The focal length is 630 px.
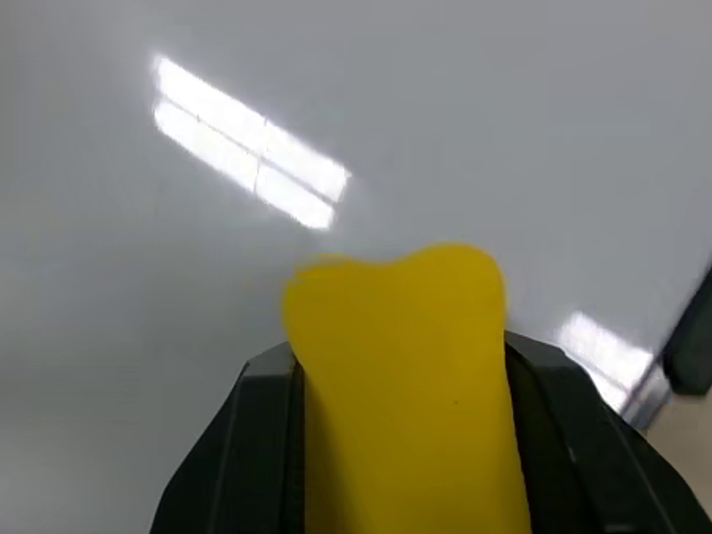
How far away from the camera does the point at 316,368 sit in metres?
0.085

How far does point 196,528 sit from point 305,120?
7.9 centimetres

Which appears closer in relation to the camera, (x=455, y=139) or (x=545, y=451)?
(x=545, y=451)

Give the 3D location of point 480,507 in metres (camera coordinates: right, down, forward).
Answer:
(0.016, 0.030, 0.077)

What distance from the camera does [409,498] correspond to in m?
0.078

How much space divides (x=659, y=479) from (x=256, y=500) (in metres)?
0.042

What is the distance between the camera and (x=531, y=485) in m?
0.077

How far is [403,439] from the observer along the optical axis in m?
0.081

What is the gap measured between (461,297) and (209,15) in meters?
0.076

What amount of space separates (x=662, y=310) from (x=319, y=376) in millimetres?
62

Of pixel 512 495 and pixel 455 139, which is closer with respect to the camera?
pixel 512 495

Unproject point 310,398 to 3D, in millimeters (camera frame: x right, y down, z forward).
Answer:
(-6, 18, 84)

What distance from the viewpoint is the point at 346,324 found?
0.288 feet

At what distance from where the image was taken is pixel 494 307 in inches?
3.57

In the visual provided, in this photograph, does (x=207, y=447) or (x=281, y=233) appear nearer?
(x=207, y=447)

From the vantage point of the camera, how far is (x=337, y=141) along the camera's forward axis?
11.8 cm

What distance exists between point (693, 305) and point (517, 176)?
37mm

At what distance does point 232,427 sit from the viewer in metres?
0.072

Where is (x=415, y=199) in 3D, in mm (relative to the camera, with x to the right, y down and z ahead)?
(11, -12, 115)

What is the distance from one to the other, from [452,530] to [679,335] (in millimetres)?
57

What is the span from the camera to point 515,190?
0.370 ft
